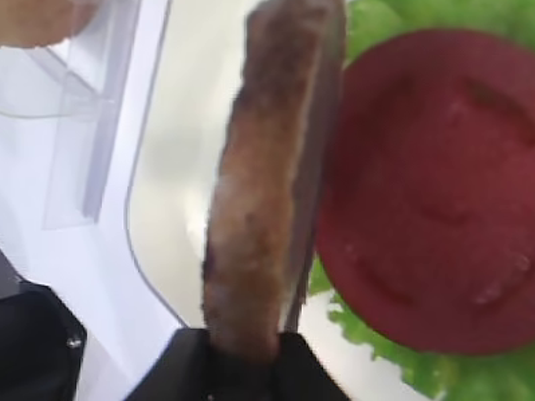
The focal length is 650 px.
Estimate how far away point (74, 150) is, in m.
0.317
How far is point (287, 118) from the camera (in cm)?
9.3
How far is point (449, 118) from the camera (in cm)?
15.9
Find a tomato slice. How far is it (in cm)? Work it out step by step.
Location: (465, 234)
Opposite edges: (451, 352), (492, 35)
Apparent span = √((492 - 451)² + (352 - 35)²) = 320 px
True span ≈ 7.7 cm
Distance from the camera = focal length × true span / apparent span = 650 × 7.7 / 320 = 15.6 cm
